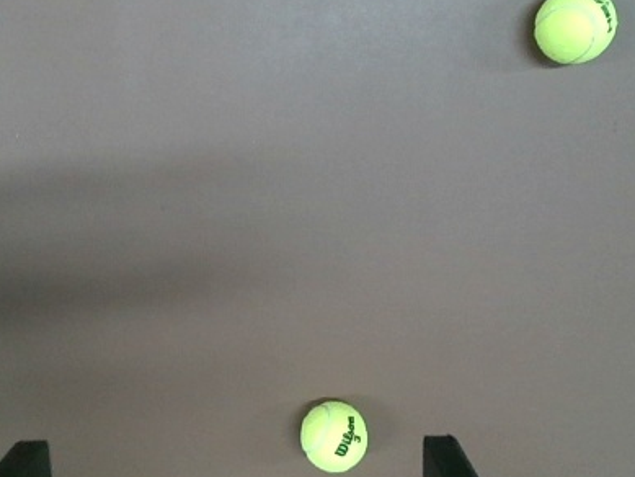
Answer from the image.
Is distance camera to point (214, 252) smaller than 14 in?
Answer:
no
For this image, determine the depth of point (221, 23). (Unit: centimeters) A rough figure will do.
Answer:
56 cm
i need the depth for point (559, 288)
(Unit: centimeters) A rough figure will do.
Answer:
66 cm
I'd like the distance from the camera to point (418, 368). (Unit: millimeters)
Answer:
668 mm
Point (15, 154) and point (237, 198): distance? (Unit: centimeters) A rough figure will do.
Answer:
21 cm
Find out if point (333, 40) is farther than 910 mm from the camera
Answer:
no
